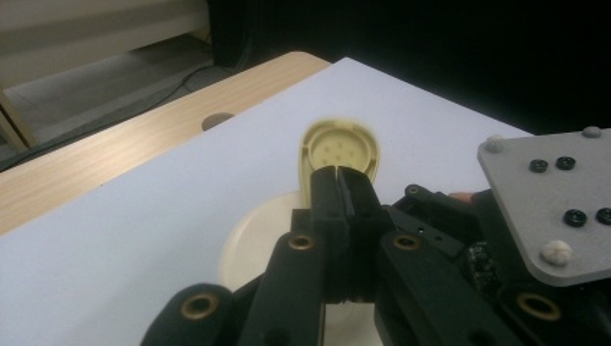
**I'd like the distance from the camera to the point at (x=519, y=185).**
roughly 3.6 inches

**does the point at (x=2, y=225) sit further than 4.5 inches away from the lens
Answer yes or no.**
yes

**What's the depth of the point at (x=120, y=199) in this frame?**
roughly 10.5 inches

